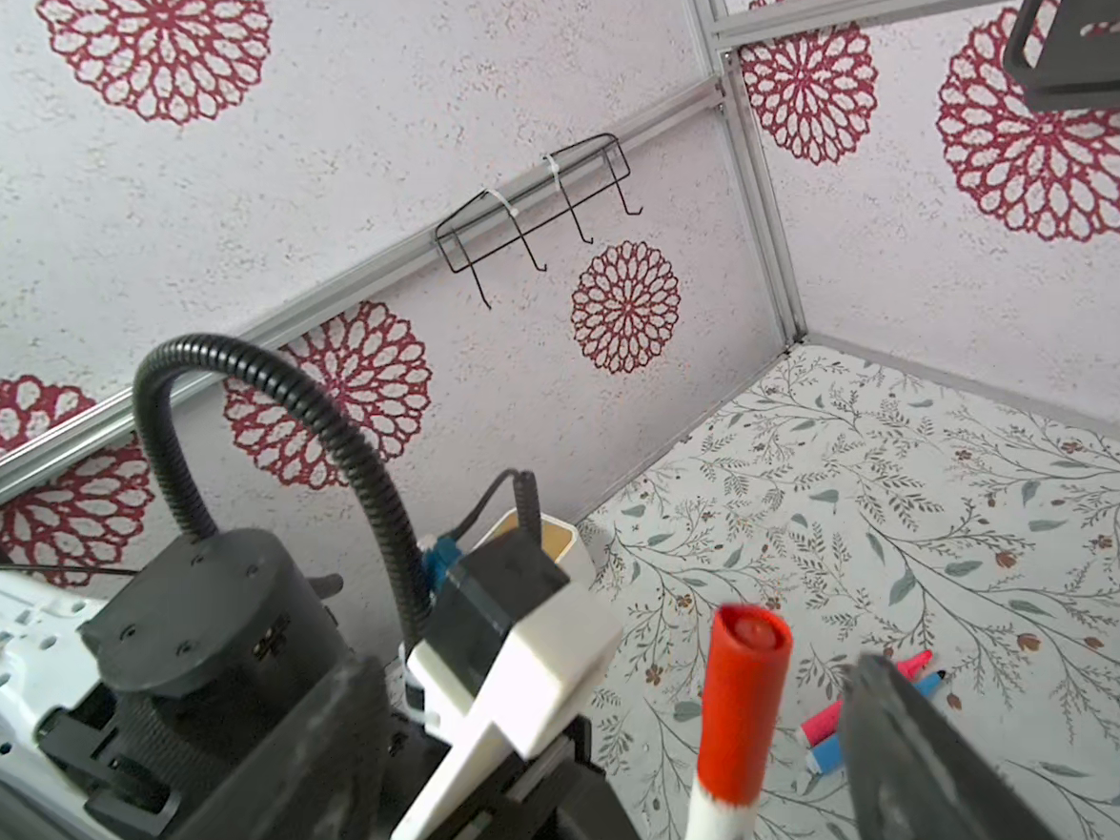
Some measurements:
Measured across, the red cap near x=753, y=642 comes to 1.6 centimetres.
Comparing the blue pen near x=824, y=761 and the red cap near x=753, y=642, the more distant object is the blue pen.
